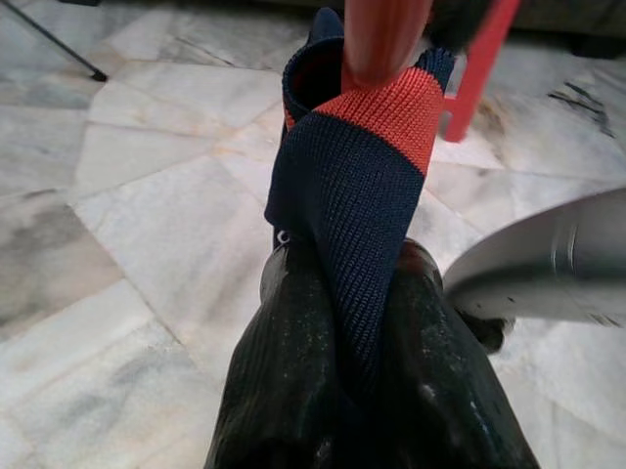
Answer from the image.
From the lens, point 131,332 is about 77 centimeters away.
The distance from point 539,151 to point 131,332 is 106 centimeters.
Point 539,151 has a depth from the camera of 102 centimeters.
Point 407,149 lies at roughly 7 centimeters from the camera.
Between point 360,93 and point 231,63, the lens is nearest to point 360,93.
